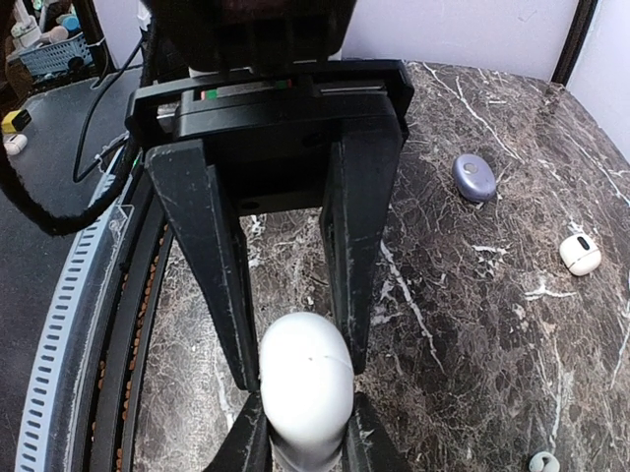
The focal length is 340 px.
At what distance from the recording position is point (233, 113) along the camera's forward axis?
0.323 feet

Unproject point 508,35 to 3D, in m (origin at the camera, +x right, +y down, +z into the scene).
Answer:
(0.424, -0.420, 0.529)

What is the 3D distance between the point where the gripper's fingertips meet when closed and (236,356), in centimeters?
2.7

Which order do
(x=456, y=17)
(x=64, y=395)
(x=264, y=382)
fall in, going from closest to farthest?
(x=264, y=382), (x=64, y=395), (x=456, y=17)

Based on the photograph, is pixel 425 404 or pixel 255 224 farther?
pixel 255 224

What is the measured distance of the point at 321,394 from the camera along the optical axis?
0.073m

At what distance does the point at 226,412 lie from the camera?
225 millimetres

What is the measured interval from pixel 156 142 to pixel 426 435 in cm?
25.2

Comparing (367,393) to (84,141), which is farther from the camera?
(84,141)

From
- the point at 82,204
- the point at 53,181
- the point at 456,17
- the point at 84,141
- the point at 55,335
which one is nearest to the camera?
the point at 55,335

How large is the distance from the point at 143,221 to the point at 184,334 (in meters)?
0.148

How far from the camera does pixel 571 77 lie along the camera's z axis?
1.782ft

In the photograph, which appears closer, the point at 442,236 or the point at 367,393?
the point at 367,393

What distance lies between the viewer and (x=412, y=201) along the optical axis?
0.342 meters

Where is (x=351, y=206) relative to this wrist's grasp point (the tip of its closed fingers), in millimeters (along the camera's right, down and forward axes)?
(13, -61, 4)

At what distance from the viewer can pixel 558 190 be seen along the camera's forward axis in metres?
0.351

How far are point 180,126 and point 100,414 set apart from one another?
255 mm

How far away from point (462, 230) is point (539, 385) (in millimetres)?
170

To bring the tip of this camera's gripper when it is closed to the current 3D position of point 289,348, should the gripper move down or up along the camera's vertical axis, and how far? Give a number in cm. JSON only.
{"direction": "up", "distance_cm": 2.4}

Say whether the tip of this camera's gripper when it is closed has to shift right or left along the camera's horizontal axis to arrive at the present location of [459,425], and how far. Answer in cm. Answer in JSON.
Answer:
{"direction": "right", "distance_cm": 11.7}

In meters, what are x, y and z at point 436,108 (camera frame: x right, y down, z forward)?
(0.194, -0.190, 0.450)

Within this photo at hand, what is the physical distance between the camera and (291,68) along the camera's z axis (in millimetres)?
104

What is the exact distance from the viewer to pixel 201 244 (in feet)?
0.312

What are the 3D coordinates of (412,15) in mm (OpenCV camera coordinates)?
(203, -420, 522)

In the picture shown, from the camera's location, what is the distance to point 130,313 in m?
0.274

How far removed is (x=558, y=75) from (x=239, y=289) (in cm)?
85.0

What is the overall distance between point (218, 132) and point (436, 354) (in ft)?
0.775
